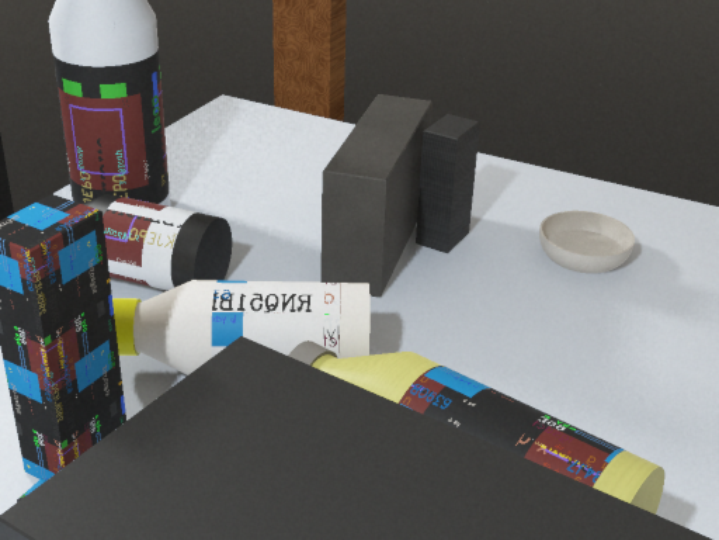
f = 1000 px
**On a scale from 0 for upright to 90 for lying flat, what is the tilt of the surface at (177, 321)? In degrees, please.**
Approx. 39 deg

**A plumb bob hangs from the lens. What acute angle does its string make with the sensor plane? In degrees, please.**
Approx. 31 deg

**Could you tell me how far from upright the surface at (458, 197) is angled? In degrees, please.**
Approx. 0 deg

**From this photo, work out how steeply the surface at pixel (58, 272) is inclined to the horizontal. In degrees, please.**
Approx. 90 deg

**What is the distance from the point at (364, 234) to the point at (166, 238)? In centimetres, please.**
Approx. 11.4 cm

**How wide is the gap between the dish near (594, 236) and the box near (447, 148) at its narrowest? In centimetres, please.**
Approx. 4.6 cm

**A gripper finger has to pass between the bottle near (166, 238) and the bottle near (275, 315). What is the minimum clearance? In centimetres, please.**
Approx. 2.5 cm

